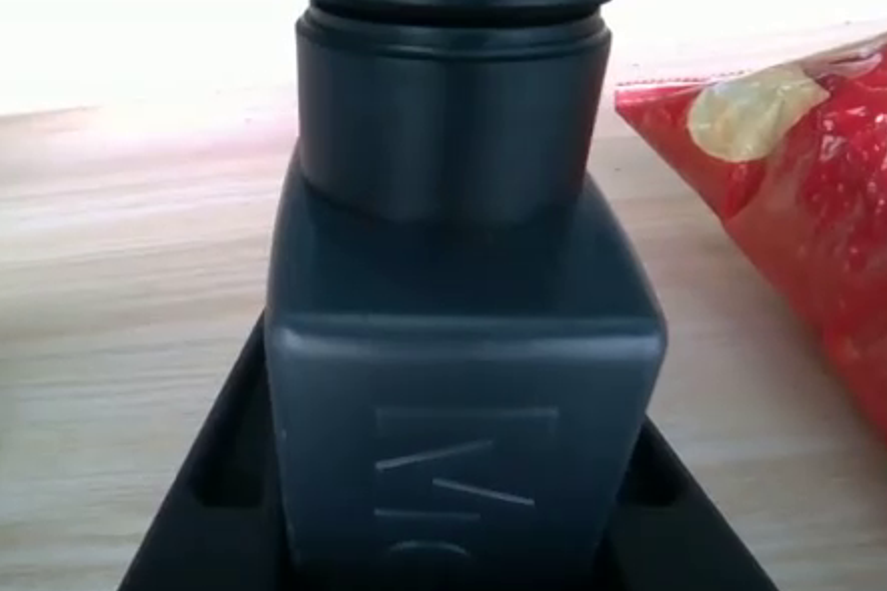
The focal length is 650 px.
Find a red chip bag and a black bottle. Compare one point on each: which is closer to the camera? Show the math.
Red chip bag: pixel (837, 149), depth ~ 16.4 cm
Black bottle: pixel (469, 329), depth ~ 5.8 cm
Compare the depths: 5.8 < 16.4
Closer to the camera: black bottle
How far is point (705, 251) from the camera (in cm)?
24.2
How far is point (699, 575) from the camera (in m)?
0.071
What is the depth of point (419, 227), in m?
0.067
